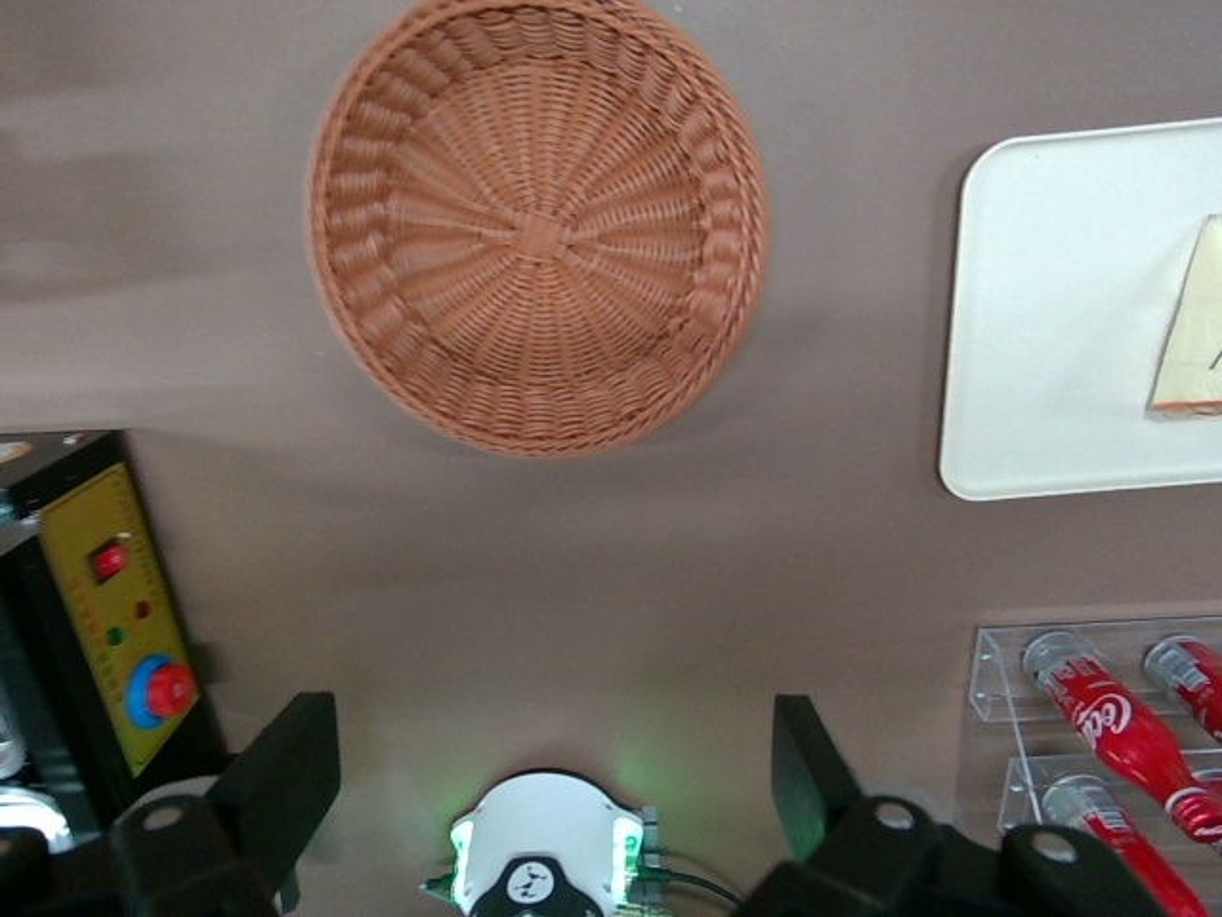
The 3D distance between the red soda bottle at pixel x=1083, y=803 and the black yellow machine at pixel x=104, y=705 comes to 0.785 m.
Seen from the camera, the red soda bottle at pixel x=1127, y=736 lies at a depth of 0.553 m.
